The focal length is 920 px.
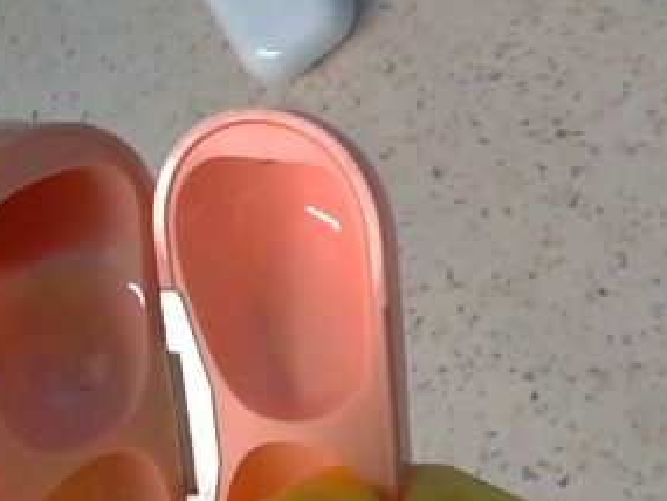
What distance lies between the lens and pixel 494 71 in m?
0.281

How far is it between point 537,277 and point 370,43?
0.321 feet

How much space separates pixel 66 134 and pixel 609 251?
20.4 cm

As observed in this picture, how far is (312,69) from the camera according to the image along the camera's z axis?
31.3 cm

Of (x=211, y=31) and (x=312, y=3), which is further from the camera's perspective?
(x=211, y=31)

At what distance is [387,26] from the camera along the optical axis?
0.302 m

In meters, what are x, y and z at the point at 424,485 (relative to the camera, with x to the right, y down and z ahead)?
(0.008, 0.021, 0.086)

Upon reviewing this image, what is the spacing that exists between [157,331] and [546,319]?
0.188 meters

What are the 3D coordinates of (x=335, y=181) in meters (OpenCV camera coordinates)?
(0.000, -0.006, 0.078)

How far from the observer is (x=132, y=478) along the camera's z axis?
0.095 metres

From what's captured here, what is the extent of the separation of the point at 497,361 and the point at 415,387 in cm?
2.7

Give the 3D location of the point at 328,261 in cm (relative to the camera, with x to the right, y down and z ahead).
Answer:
(0.0, 0.1, 8.2)

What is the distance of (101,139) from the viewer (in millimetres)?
82

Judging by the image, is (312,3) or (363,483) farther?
(312,3)

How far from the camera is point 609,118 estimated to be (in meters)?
0.262

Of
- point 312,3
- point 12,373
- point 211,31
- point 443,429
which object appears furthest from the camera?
point 211,31

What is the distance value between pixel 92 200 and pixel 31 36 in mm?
324

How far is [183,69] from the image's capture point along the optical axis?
1.116 feet

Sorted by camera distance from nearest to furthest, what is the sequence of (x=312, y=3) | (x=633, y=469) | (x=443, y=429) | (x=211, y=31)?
1. (x=633, y=469)
2. (x=443, y=429)
3. (x=312, y=3)
4. (x=211, y=31)

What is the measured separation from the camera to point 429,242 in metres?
0.283

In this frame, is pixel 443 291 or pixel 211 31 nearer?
pixel 443 291

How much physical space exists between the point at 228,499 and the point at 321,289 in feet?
0.079

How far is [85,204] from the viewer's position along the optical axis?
8.6 cm
